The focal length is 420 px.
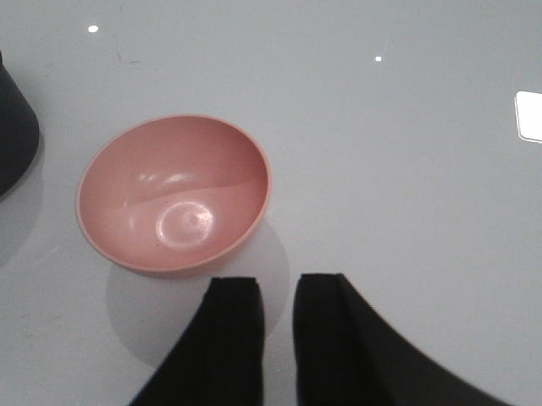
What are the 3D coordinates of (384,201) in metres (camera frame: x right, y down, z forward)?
(0.097, 0.007, 0.350)

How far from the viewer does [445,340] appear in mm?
285

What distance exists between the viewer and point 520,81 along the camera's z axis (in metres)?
0.432

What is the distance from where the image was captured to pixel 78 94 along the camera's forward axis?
0.435 metres

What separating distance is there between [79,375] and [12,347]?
54 mm

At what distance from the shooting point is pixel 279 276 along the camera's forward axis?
12.31 inches

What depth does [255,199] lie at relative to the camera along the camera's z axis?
1.037ft

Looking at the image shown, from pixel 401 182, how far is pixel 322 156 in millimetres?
73

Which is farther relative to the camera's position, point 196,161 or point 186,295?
point 196,161

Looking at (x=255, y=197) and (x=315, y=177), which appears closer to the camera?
(x=255, y=197)

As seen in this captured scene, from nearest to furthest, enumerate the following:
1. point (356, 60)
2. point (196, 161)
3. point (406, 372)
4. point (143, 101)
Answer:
point (406, 372) → point (196, 161) → point (143, 101) → point (356, 60)

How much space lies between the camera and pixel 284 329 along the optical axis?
0.950 ft

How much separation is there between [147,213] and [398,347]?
0.276 m

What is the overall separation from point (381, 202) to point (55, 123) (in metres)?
0.319

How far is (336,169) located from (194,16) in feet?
0.931

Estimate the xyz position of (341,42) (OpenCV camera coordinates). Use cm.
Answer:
(8.3, -17.1, 47.6)

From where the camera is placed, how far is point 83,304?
0.304 meters

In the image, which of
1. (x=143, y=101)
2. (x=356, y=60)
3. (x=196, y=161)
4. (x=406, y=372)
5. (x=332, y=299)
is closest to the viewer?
(x=406, y=372)

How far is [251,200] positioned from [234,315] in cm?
22.9

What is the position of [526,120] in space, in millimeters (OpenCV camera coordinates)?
(245, -69, 400)

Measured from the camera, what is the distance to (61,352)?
0.285 m

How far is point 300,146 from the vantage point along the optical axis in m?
0.387

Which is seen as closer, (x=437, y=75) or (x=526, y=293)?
(x=526, y=293)
